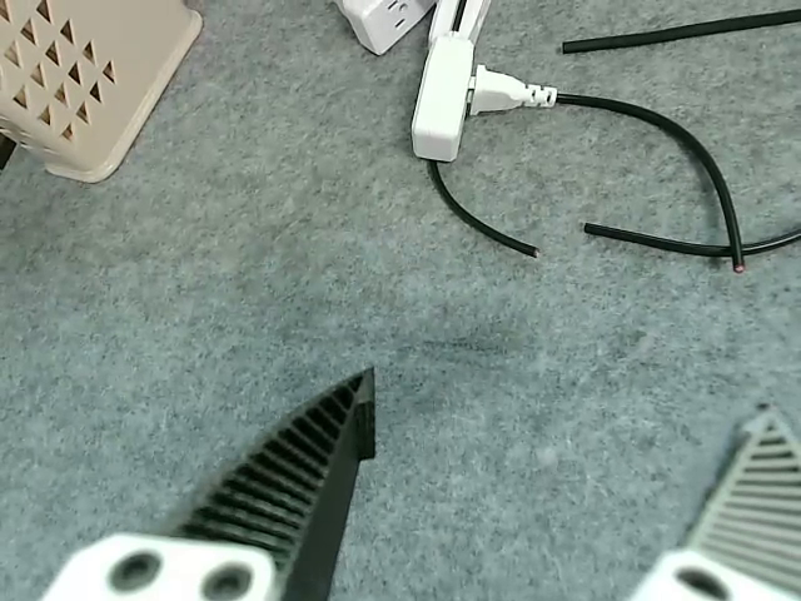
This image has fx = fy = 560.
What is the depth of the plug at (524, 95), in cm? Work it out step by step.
True size ≈ 3.9 cm
Edge pixels: (473, 89), (554, 99)
Size in the image = √((554 - 473)² + (99 - 89)²) = 82 px
Distance = focal length · true size / size in the image = 560 · 3.9 / 82 = 26.6 cm
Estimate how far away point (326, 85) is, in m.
0.322
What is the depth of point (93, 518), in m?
0.255
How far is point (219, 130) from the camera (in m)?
0.337
